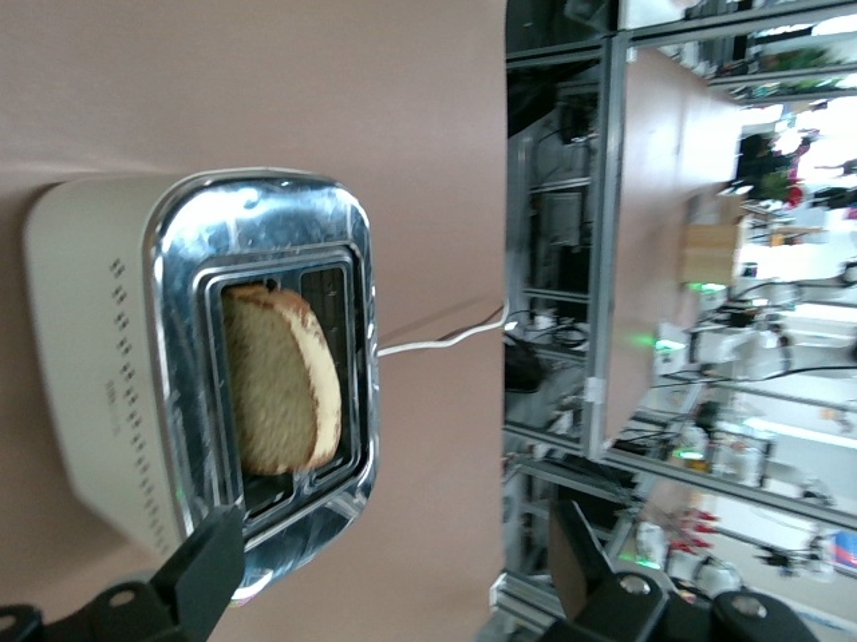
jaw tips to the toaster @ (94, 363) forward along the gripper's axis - 12.5 cm
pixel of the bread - (275, 381)
